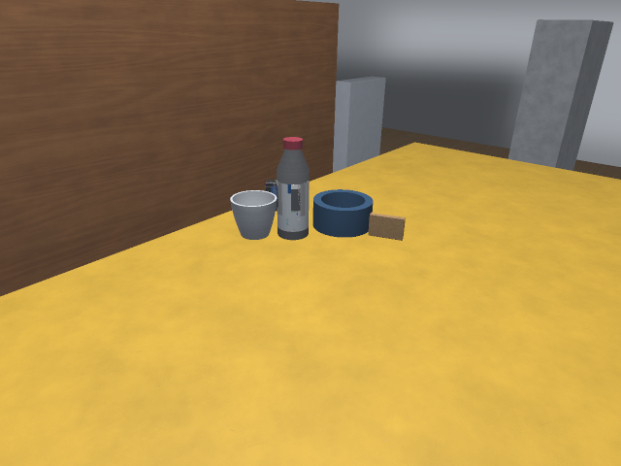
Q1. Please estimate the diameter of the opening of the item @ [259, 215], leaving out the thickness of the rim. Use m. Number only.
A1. 0.068

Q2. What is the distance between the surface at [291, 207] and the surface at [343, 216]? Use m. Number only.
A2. 0.087

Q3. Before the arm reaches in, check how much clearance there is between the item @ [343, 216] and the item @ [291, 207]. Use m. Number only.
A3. 0.015

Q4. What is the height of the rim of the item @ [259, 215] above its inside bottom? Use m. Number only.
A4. 0.060

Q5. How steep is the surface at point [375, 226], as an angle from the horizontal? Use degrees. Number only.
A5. 90

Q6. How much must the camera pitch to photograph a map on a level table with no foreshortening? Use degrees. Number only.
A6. 65

